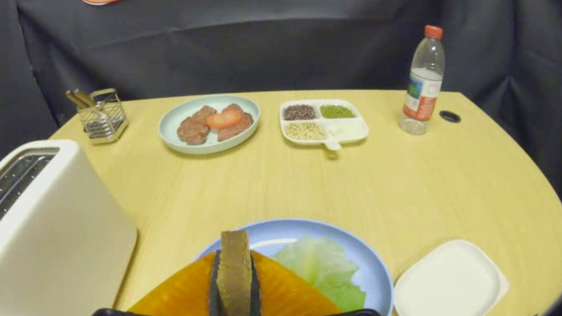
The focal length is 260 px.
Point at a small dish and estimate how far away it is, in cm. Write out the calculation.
Location: (182, 112)
Opposite edges: (160, 132), (259, 116)
Span in pixels = √((259 − 160)² + (132 − 116)²) = 100 px
Physical span ≈ 19.8 cm
Depth = focal length × physical span / span in pixels = 260 × 19.8 / 100 = 51.5 cm
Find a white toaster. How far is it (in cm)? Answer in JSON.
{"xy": [39, 234], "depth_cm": 12.9}
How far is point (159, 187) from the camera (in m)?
0.37
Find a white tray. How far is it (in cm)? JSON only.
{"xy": [353, 126], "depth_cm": 45.1}
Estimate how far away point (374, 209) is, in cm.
29.4
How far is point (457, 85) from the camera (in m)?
0.67
